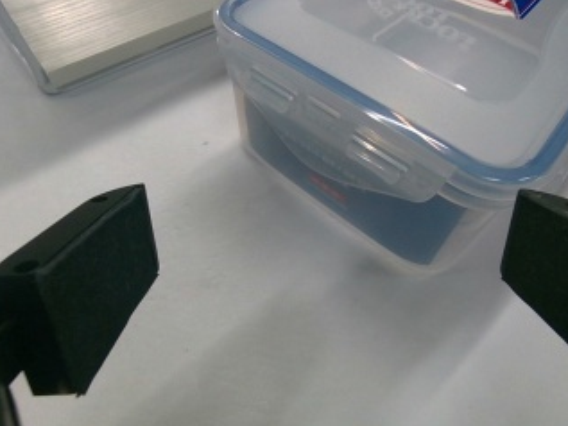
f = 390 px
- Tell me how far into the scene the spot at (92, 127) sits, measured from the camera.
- approx. 0.197 m
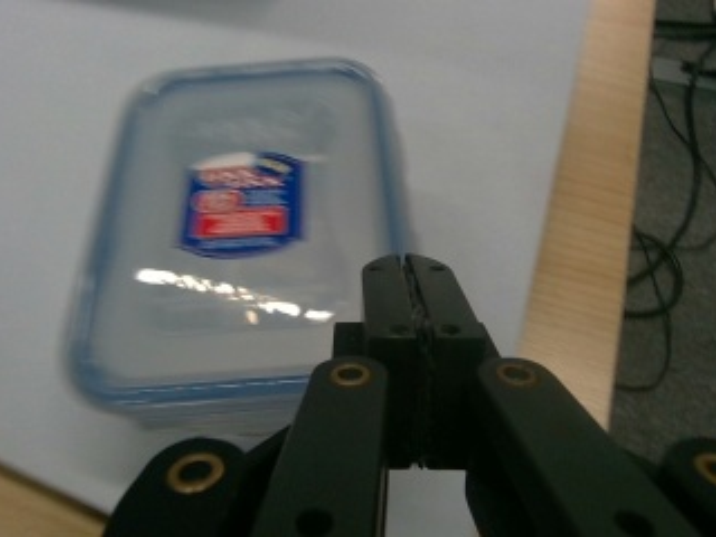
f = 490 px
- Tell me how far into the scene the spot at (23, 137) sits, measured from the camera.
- approx. 0.239 m
